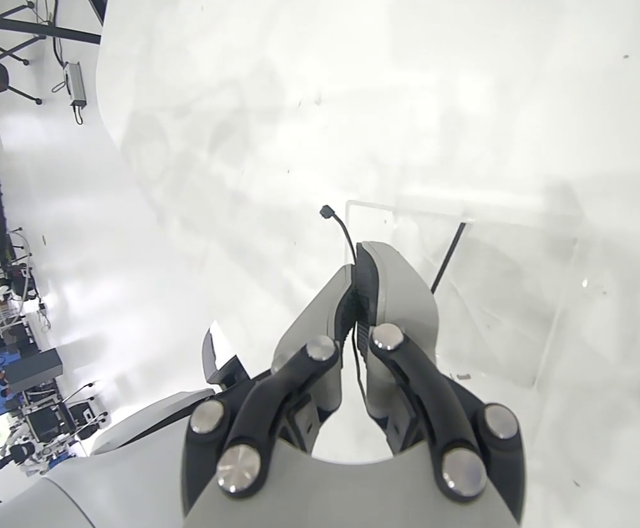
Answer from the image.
Q: The surface at (373,85) vs the surface at (206,444), which is nearer the lens?
A: The surface at (206,444)
Q: what depth is the surface at (391,213) at
Measure in cm.
A: Approximately 16.7 cm
Q: Which one is closer to the lens, the surface at (543,322) or the surface at (89,240), in this image?
A: The surface at (543,322)
Q: Is it the surface at (370,61) or the surface at (55,349) that's farther from the camera?
A: The surface at (55,349)
